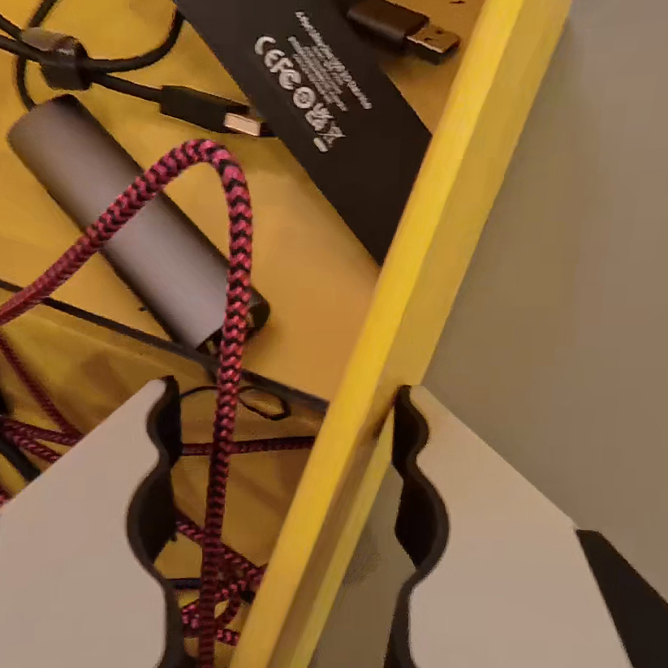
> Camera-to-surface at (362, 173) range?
approx. 7.4 inches
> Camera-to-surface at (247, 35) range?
approx. 7.3 inches
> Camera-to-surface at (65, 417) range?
approx. 8.3 inches
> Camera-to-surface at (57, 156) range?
approx. 8.2 inches
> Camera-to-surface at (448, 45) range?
approx. 7.9 inches
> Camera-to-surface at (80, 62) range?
approx. 8.4 inches
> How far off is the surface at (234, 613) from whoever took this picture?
approx. 6.6 inches
